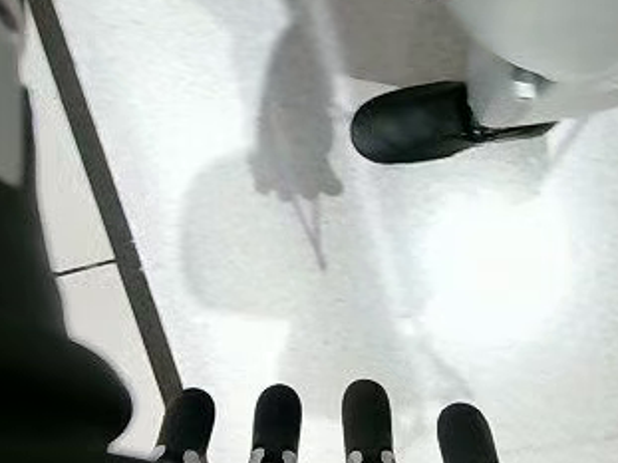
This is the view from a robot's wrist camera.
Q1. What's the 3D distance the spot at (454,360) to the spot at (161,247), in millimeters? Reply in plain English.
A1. The actual distance between the spot at (454,360) and the spot at (161,247) is close to 296mm.

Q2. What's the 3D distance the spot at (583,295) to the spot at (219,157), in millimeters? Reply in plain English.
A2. The actual distance between the spot at (583,295) and the spot at (219,157) is close to 355mm.

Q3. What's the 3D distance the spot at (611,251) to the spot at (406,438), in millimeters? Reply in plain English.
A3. The actual distance between the spot at (611,251) and the spot at (406,438) is close to 248mm.

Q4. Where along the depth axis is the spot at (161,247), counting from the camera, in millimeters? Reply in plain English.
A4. In camera coordinates, the spot at (161,247) has a depth of 599mm.

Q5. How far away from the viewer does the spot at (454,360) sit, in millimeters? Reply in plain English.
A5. The spot at (454,360) sits 567mm from the camera.

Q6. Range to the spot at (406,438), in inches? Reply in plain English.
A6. In this image, the depth of the spot at (406,438) is roughly 22.3in.

